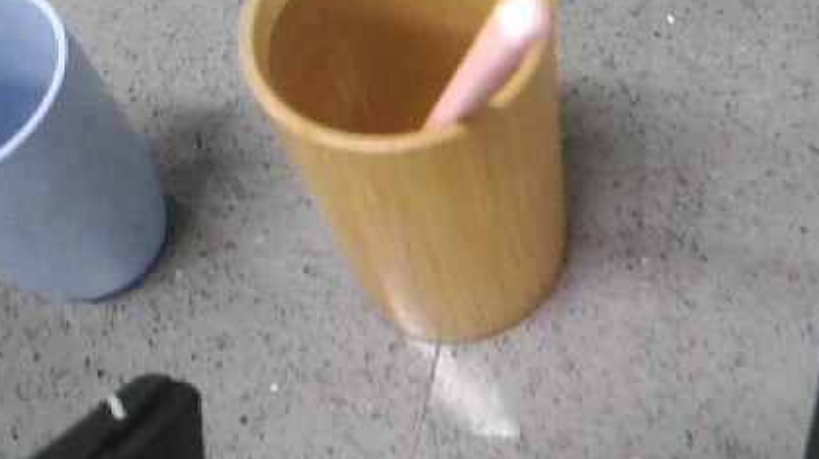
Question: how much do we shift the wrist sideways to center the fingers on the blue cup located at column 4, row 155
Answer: left by 13.7 centimeters

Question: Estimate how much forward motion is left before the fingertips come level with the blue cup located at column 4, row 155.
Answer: around 15.4 centimeters

